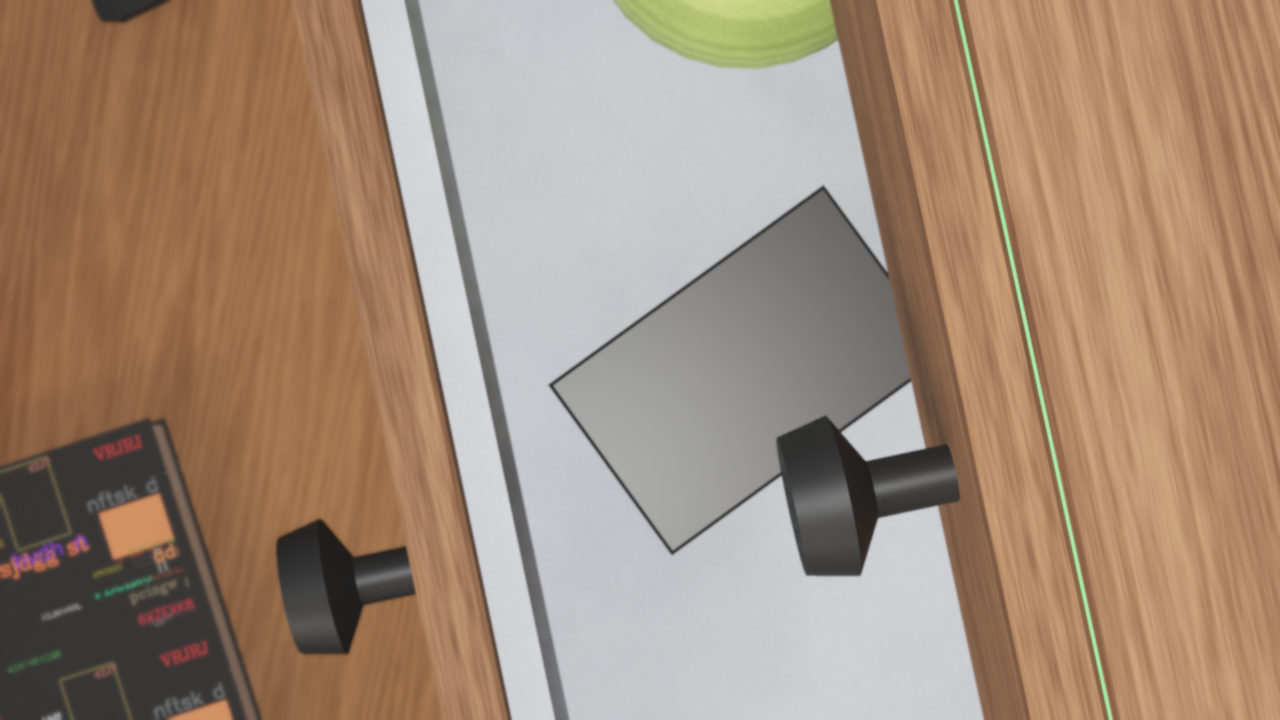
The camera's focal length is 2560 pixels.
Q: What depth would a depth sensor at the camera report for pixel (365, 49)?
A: Roughly 19 inches.
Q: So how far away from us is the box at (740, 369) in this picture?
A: Estimated at 20 inches.
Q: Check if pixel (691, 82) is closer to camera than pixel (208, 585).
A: Yes.
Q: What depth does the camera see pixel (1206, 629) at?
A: Looks like 15 inches.
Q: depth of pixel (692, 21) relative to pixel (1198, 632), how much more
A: About 4 inches further away.
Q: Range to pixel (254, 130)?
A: Somewhere near 32 inches.
